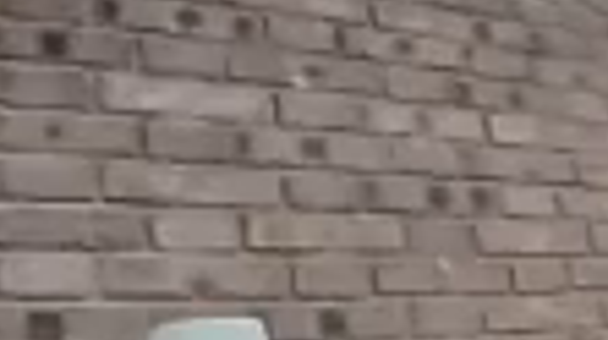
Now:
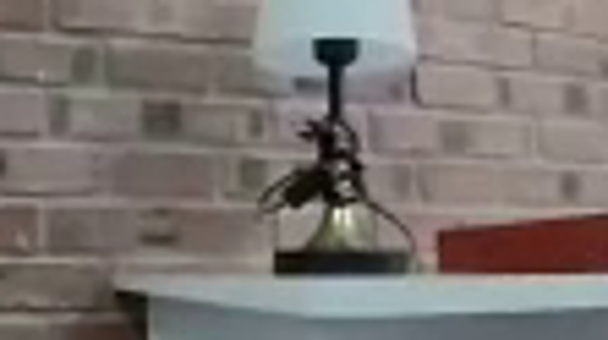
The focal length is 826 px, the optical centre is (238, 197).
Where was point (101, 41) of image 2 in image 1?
out of view
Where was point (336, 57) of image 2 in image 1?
out of view
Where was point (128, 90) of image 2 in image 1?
out of view
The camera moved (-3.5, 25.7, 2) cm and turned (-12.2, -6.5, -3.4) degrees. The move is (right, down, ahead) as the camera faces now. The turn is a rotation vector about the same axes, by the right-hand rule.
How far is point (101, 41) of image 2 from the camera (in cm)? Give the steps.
Same point in image 1: out of view, so can't triangulate
Depth: about 87.0 cm
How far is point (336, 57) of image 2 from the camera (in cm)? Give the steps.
Same point in image 1: out of view, so can't triangulate
Depth: about 75.7 cm
